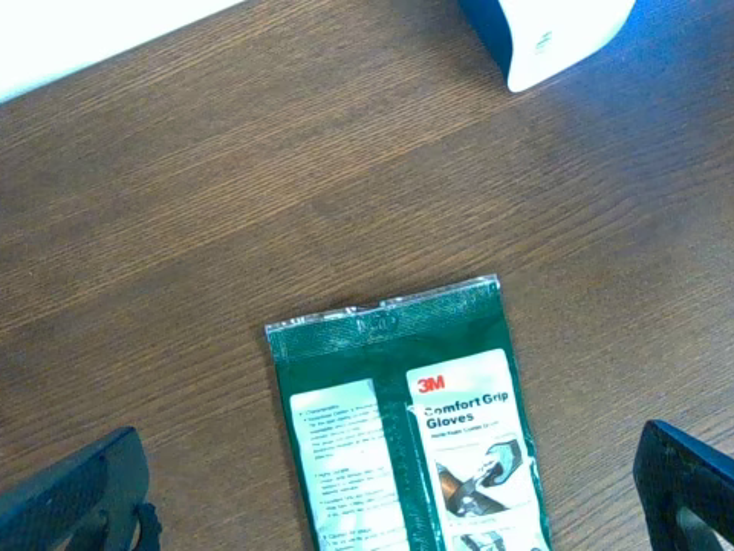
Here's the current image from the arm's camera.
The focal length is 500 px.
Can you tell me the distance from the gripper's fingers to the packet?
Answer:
19.9cm.
